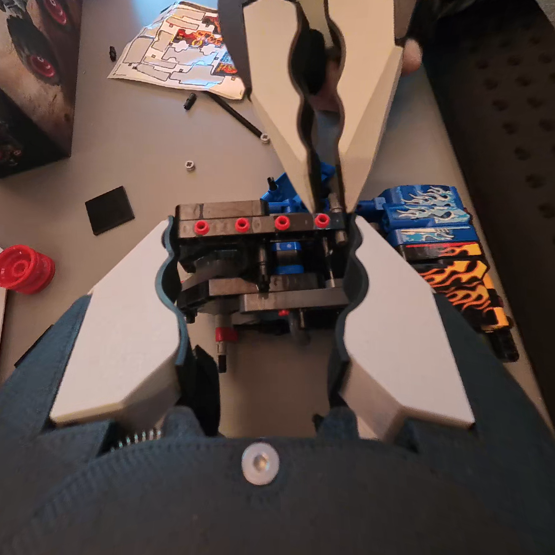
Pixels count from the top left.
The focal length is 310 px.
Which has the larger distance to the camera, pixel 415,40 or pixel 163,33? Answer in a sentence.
I'd go with pixel 163,33.
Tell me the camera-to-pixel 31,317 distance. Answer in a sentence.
Its depth is about 208 millimetres.
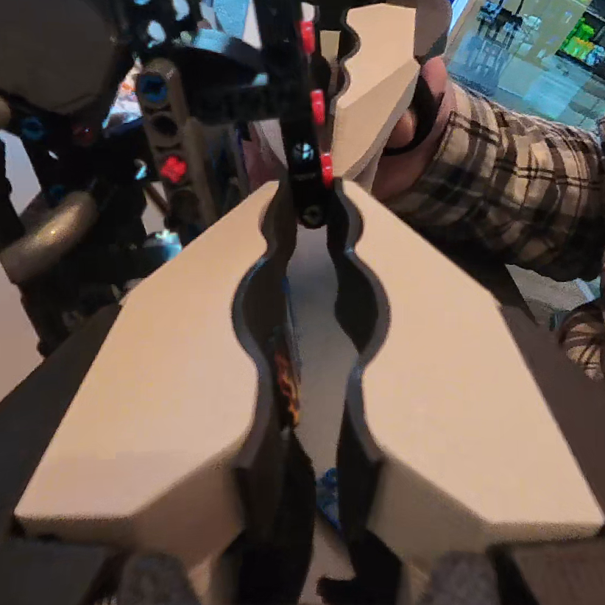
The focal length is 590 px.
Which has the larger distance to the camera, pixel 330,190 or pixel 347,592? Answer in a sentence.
I'd go with pixel 347,592.
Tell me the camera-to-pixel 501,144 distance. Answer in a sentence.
Its depth is about 356 millimetres.
